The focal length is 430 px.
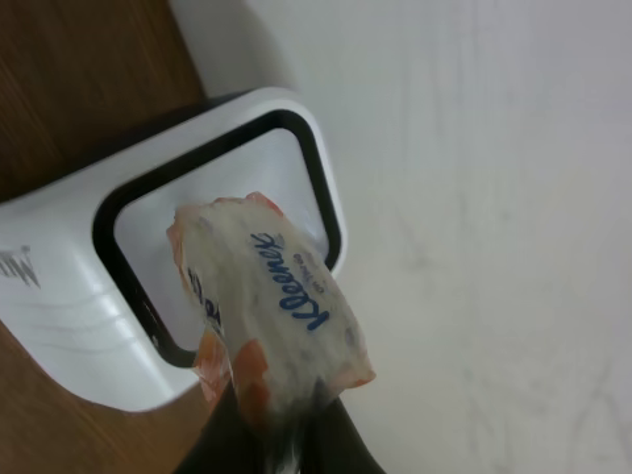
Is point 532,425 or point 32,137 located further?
point 532,425

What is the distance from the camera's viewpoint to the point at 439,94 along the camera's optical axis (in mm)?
177

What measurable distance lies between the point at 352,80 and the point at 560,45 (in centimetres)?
7.8

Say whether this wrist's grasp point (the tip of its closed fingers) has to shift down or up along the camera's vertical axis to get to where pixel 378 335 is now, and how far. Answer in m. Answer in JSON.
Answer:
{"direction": "down", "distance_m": 0.031}

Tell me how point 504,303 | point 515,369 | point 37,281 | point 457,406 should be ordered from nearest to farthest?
point 37,281 < point 504,303 < point 515,369 < point 457,406

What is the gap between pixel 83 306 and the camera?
0.126m

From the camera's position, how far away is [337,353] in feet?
0.278

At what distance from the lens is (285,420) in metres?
0.073

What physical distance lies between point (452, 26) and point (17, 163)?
0.173 meters

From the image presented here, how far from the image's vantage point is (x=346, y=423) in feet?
0.229

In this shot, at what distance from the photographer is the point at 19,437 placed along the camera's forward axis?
166mm

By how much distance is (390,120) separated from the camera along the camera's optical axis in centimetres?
19.4

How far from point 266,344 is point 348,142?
0.149 metres

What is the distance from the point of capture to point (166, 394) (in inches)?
5.91

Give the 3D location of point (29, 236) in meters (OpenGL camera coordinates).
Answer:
(-0.080, 0.000, -0.112)

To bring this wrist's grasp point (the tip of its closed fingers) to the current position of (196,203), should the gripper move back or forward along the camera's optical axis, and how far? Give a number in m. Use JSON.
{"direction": "forward", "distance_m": 0.044}

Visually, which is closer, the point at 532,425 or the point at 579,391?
the point at 579,391

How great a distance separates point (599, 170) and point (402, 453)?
295mm

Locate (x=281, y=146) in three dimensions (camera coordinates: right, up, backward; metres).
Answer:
(-0.013, 0.032, -0.153)

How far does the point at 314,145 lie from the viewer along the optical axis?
0.161 metres

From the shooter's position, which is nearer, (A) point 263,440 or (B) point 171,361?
(A) point 263,440

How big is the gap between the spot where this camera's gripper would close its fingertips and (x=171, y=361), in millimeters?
68

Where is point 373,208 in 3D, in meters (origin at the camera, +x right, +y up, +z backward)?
(0.029, 0.015, -0.228)

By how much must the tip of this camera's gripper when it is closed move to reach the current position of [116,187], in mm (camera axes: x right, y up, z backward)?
(-50, 49, -25)

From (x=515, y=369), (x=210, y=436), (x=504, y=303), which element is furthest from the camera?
(x=515, y=369)

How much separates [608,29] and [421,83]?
61mm

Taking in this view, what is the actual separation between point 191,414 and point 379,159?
17.8cm
